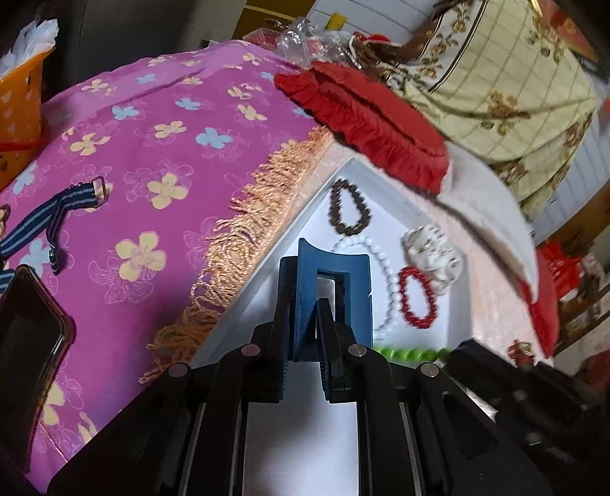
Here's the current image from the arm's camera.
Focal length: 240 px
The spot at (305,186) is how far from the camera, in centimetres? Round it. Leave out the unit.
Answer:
24
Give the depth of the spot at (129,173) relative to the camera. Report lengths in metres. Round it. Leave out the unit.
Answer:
0.16
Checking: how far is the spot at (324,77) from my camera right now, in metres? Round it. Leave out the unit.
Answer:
0.35
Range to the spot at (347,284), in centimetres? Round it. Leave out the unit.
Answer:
13
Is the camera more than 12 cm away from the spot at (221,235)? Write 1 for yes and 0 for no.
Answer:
1
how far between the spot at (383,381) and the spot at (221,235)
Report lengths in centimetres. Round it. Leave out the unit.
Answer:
15
